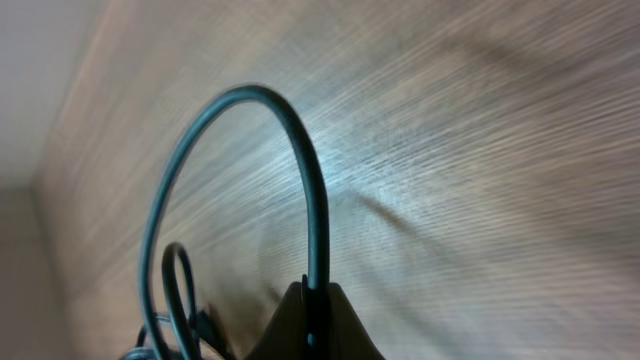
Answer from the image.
In camera coordinates, the surface at (x=429, y=20) has a depth of 141 mm.
From the lens, the surface at (x=63, y=143) is about 513 mm away.
The surface at (x=457, y=72) is at a depth of 137 mm.
Of the surface at (x=553, y=156) and the surface at (x=242, y=152), the more remote from the camera is the surface at (x=242, y=152).
Judging by eye, the surface at (x=379, y=232) is 172 mm from the camera.
